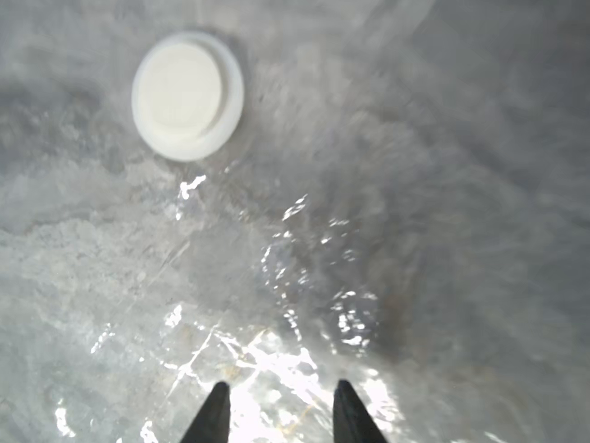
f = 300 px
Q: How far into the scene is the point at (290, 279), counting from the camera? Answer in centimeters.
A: I'd say 14.5 centimeters.
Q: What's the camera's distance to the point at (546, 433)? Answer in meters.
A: It's 0.130 meters away.
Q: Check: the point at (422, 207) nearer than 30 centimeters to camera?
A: Yes.
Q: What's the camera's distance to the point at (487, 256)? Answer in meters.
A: Its depth is about 0.137 meters.
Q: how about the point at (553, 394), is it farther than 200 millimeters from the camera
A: No.
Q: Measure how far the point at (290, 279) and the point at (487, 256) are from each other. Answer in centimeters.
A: The distance is about 8.9 centimeters.
